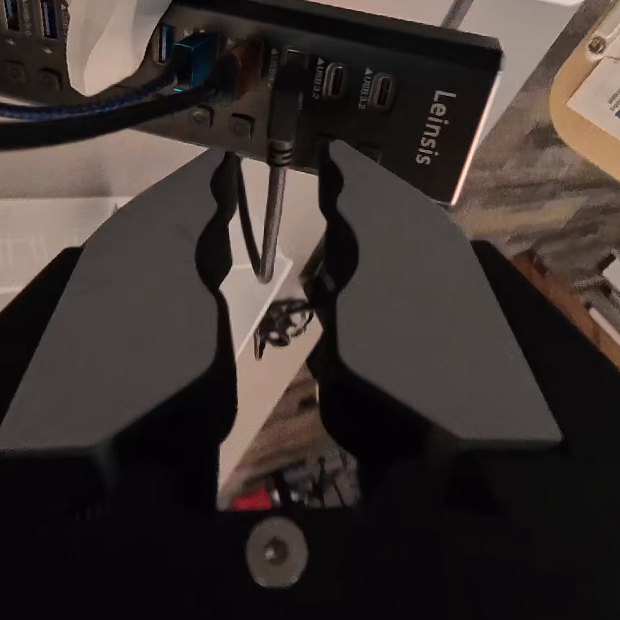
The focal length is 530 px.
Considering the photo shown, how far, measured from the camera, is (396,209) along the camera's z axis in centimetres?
10.3

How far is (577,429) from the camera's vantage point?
0.07m

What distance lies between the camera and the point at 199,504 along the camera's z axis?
0.70 metres

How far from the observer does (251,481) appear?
14.974 feet

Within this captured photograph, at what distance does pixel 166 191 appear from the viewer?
105 mm

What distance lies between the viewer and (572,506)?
65 mm

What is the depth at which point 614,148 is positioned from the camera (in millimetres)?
394

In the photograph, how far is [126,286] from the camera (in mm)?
87
